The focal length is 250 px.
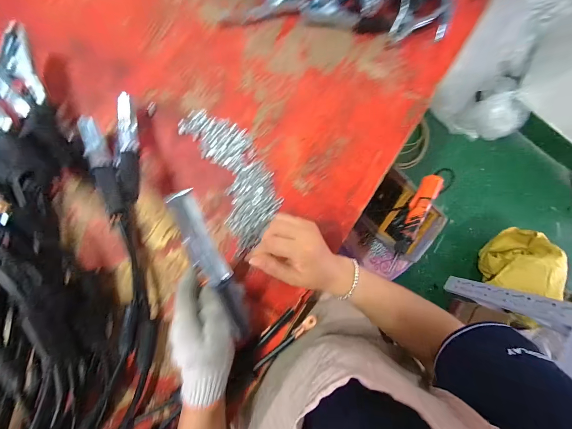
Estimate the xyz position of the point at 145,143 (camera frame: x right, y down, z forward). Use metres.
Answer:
(-0.198, -0.100, 0.349)

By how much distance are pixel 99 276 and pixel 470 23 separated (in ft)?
2.34

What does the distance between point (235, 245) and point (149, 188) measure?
142 mm

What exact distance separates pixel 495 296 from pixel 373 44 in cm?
117.4

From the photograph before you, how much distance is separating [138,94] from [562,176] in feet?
7.32

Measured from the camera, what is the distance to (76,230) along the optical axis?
33.1 centimetres

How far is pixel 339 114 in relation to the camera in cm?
39.2

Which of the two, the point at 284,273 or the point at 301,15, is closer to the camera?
the point at 284,273

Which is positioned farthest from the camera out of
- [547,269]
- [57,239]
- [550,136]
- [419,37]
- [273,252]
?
[550,136]

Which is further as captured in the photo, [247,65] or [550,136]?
[550,136]

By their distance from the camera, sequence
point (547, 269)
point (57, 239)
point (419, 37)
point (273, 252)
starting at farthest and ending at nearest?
point (547, 269) > point (419, 37) > point (57, 239) > point (273, 252)

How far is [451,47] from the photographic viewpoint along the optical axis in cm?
43.9

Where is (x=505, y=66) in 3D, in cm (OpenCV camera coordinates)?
(101.2, -68.2, 114.4)

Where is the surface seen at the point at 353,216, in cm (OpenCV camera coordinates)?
(10.6, 0.2, 38.8)

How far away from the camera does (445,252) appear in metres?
1.38

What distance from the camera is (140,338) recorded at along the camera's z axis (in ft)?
1.06

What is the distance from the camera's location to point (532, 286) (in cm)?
116.9

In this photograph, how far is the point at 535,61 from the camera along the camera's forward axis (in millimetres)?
1623

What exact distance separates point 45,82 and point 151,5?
0.18 meters

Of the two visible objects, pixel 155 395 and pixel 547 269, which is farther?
pixel 547 269

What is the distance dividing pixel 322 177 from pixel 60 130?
0.35 m

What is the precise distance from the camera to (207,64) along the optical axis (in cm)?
37.0

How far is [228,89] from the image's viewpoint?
1.217 feet
